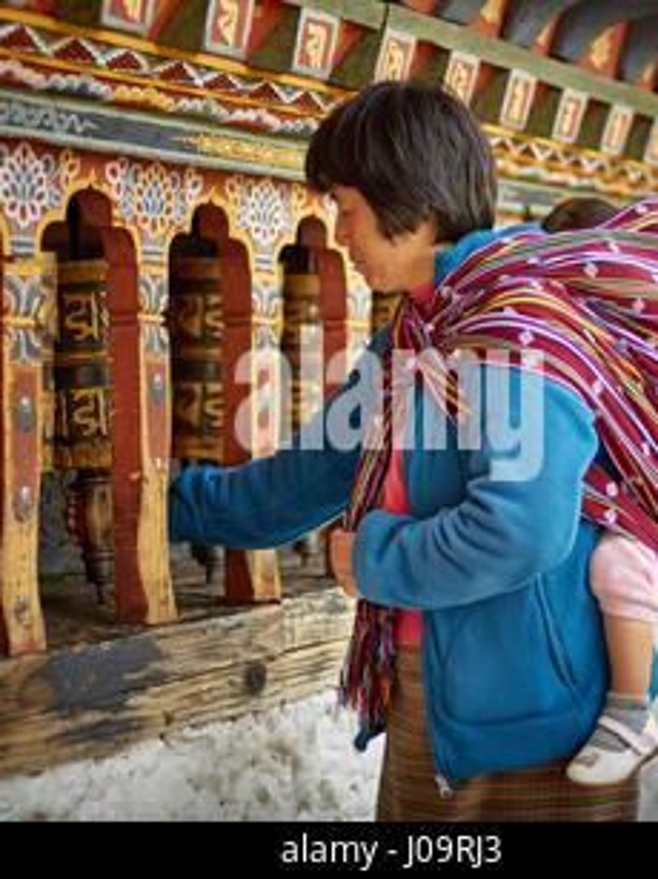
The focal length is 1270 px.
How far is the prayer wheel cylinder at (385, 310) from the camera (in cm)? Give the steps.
Edges: (377, 292), (374, 335)
True span ≈ 10.6 cm
Span in pixels = √((377 − 374)² + (335 − 292)²) = 43 px
Distance from the camera = focal length × true span ÷ span in pixels = 1270 × 10.6 ÷ 43 = 313.1 cm
